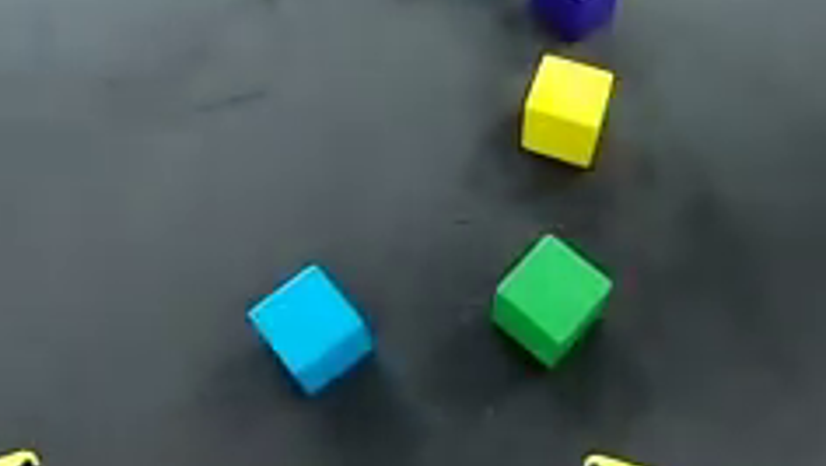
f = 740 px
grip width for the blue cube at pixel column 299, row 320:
1.3in
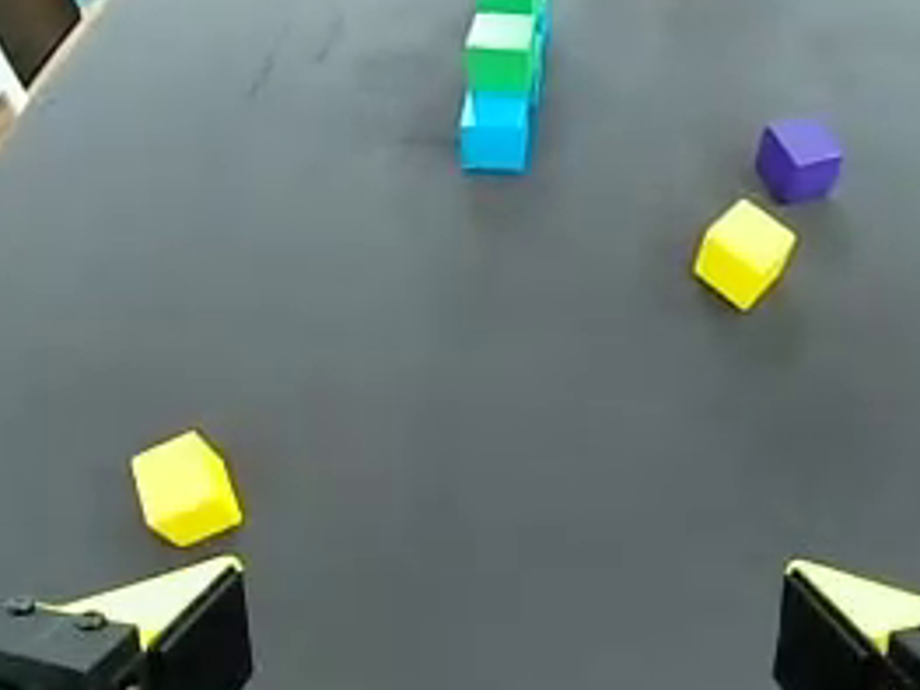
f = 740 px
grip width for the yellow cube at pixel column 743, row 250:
1.4in
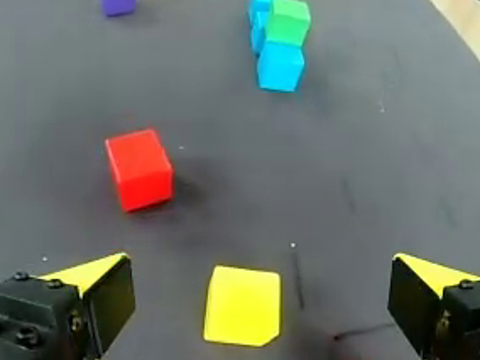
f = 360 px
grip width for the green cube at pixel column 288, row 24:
1.2in
